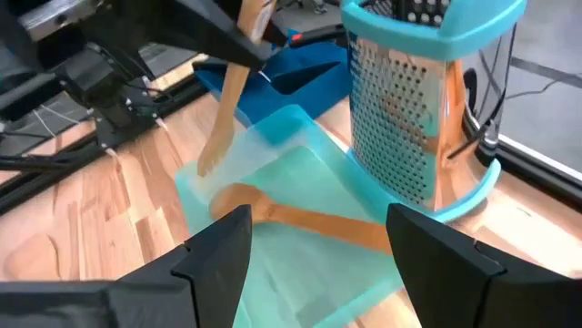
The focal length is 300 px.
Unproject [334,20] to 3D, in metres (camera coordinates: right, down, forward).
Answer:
(0.313, -1.198, 2.448)

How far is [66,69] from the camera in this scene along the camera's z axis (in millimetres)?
459

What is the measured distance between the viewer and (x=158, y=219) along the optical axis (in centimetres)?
42.4

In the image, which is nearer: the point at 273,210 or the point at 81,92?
the point at 273,210

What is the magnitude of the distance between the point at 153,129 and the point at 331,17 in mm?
2319

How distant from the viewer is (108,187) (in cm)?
50.2

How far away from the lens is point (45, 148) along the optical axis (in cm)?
64.7

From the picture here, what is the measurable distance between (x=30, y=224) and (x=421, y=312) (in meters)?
0.643

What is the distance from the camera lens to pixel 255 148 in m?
0.454

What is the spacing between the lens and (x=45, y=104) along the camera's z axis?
78.5 centimetres

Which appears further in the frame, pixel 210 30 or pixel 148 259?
pixel 148 259

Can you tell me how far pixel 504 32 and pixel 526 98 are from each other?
5.458 ft

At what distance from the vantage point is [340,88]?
462 millimetres

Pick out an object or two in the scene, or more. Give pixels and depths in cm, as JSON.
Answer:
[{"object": "green tray", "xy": [300, 272], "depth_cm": 31.7}, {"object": "grater", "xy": [423, 100], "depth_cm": 21.4}]

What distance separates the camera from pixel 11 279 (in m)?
0.423

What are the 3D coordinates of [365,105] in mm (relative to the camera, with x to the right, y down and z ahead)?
(65, -55, 278)

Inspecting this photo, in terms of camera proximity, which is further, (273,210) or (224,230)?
(273,210)

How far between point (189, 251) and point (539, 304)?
6.8cm
